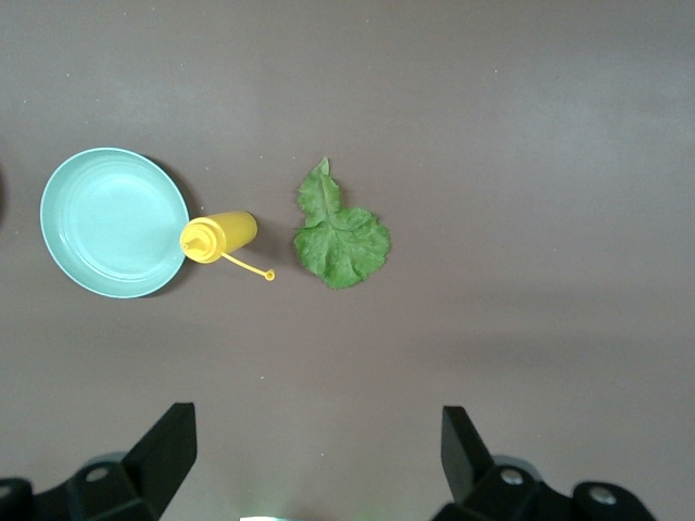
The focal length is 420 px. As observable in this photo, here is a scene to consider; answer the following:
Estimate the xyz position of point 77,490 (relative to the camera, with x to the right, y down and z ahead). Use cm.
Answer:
(-6.6, 5.5, 10.0)

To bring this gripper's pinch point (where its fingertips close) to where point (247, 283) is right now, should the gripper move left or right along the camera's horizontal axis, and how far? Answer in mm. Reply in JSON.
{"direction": "left", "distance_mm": 133}

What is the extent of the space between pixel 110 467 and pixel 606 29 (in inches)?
25.49

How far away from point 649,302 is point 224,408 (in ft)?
2.053

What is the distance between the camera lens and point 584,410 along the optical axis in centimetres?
61.0

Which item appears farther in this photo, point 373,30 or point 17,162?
point 17,162

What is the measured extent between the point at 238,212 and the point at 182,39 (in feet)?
0.748

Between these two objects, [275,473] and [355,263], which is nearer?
[355,263]

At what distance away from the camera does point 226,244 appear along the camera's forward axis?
44.1 centimetres

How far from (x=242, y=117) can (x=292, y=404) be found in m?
0.408

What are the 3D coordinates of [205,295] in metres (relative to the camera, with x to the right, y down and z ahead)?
(-0.203, 0.047, 0.591)

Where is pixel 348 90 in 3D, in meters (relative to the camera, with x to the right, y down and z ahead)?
(-0.003, -0.218, 0.532)

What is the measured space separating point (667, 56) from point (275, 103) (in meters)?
0.491

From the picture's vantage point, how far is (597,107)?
1.734 ft

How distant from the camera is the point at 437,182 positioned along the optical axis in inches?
21.73

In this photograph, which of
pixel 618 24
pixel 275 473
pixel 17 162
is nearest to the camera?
pixel 618 24

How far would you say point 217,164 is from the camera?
0.555 m

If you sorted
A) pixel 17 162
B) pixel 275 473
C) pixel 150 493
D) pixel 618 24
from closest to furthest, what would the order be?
pixel 150 493
pixel 618 24
pixel 17 162
pixel 275 473

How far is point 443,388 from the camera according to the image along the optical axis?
608 mm

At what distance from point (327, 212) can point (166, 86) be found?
0.860 feet

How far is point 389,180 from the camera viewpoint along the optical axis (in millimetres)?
553

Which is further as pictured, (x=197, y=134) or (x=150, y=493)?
(x=197, y=134)

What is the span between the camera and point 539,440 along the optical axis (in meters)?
0.621

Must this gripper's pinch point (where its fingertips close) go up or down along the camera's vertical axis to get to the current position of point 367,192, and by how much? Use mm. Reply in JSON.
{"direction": "up", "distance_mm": 152}

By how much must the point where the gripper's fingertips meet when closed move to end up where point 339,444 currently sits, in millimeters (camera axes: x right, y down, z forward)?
(-6, 215, 467)

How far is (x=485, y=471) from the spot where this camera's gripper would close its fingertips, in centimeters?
7.1

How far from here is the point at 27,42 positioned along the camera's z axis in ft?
1.743
